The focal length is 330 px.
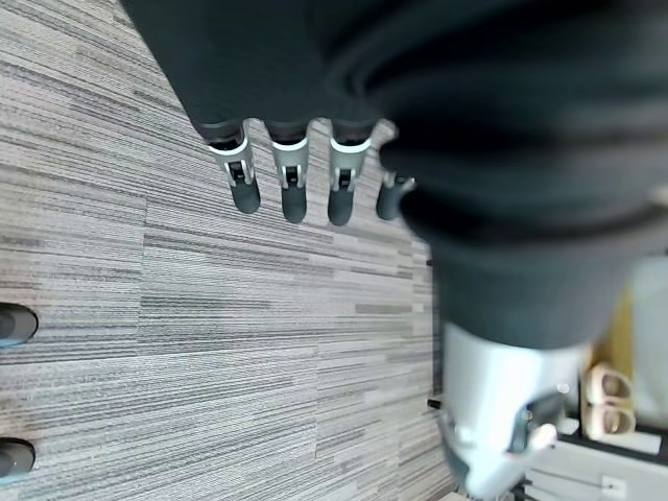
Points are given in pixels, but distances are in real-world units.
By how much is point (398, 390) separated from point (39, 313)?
3.187ft

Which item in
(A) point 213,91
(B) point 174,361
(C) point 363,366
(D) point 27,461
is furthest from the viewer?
(C) point 363,366

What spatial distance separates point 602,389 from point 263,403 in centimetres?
100.1

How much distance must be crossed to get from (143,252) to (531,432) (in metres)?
0.67

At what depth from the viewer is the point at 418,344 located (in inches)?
48.32

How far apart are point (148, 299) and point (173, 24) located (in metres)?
0.65

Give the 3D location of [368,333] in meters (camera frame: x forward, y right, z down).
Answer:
(1.037, 0.087, 0.201)

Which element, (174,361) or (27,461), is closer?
(27,461)

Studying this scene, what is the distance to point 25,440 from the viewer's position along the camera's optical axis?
1.595 ft

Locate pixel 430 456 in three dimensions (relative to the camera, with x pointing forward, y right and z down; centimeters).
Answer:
(123.9, 33.5, 70.3)

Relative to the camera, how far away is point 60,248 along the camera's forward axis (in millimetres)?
529

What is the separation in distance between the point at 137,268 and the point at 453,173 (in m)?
0.67

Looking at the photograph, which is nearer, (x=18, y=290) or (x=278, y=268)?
(x=18, y=290)

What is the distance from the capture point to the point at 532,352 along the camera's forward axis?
0.266ft

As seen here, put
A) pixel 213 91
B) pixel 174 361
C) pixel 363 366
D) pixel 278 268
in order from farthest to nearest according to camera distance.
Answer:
pixel 363 366 → pixel 278 268 → pixel 174 361 → pixel 213 91

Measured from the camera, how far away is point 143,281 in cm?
60.9

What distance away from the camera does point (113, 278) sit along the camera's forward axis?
1.895ft

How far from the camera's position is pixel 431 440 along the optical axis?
1247 mm

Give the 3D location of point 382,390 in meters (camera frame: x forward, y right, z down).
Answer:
(1.066, 0.133, 0.393)

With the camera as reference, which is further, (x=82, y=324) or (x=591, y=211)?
(x=82, y=324)

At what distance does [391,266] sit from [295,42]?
1.09 meters

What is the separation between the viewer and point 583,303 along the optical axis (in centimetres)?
7.0

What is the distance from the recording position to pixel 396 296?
1.15 m
